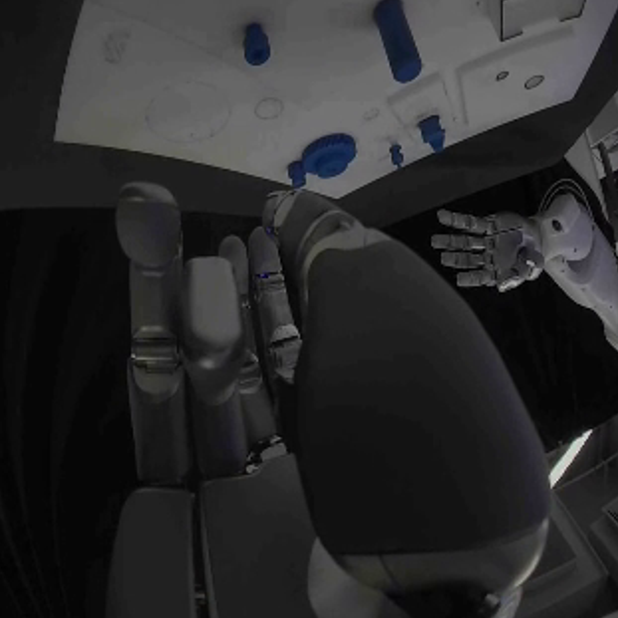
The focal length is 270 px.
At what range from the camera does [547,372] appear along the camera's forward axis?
99.7 cm

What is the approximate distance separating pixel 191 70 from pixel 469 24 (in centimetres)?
18.7

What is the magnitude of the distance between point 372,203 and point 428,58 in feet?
1.19

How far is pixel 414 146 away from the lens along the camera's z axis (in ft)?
0.97

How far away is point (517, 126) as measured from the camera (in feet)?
0.88

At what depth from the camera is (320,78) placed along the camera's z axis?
0.16 meters

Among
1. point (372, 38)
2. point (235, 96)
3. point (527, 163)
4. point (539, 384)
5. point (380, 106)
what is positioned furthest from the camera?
point (539, 384)

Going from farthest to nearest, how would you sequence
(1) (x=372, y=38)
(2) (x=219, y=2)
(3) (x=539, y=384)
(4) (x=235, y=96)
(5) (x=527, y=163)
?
(3) (x=539, y=384), (5) (x=527, y=163), (4) (x=235, y=96), (1) (x=372, y=38), (2) (x=219, y=2)

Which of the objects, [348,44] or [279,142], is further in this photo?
[279,142]

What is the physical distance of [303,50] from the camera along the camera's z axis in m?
0.13

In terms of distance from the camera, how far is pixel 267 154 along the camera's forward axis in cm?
25.0

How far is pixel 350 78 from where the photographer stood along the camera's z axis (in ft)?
0.54

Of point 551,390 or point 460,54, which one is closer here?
point 460,54

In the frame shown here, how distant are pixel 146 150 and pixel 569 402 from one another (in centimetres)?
181.2

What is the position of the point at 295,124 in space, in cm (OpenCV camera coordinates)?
(-1.4, -12.9, 21.3)

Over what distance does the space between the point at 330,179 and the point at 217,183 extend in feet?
0.51

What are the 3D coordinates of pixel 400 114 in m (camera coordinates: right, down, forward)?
(0.087, -0.152, 0.224)

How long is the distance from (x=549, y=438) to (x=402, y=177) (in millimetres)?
1493

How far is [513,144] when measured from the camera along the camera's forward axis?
1.075ft

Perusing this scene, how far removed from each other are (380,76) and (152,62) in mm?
159

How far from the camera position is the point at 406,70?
0.11m

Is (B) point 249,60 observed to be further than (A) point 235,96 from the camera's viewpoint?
No

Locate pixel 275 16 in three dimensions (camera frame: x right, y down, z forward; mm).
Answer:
(-20, -115, 101)
